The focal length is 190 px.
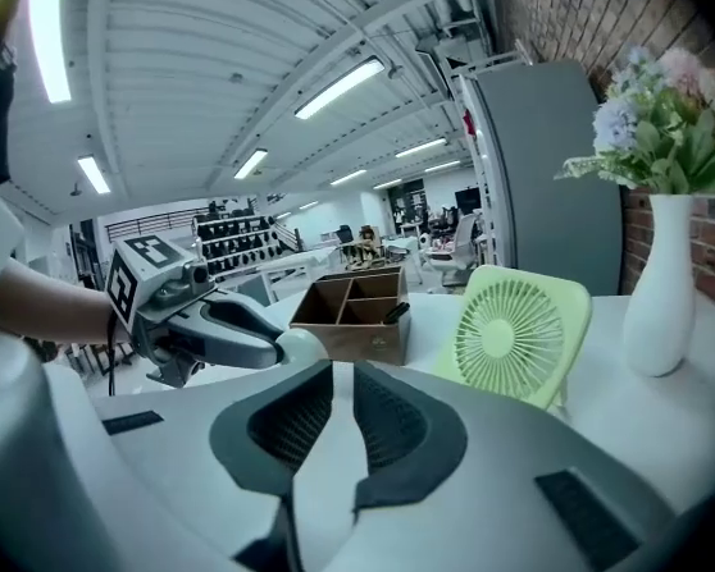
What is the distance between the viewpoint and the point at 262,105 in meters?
1.72

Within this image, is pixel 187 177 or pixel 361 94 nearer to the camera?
pixel 361 94

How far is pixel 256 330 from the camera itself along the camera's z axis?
190 mm

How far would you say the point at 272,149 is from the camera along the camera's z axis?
290.1cm

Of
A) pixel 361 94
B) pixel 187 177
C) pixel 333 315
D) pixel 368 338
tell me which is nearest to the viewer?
pixel 368 338

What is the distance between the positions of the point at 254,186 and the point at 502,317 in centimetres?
505.3

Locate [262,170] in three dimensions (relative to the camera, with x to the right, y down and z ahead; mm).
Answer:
(-2036, -2464, 3449)

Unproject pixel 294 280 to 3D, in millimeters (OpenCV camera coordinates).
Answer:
(-668, -48, 1981)

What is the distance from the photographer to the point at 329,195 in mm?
4304

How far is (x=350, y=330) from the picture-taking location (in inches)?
11.68

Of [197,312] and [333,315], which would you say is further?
[333,315]

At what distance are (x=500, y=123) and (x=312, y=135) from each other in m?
3.40

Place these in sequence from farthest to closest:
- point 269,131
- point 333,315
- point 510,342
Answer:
point 269,131 → point 333,315 → point 510,342

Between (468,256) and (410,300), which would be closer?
(410,300)

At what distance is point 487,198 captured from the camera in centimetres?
104.7

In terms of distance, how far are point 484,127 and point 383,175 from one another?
4.38 meters

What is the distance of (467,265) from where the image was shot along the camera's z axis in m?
1.65

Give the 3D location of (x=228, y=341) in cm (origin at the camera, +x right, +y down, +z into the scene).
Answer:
(-10.3, 4.7, 13.7)

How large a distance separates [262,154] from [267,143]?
0.42 meters

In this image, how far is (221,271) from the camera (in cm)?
387.5

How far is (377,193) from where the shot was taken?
14.717 ft

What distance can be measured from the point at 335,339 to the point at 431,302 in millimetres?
273

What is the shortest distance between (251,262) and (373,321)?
4816 millimetres
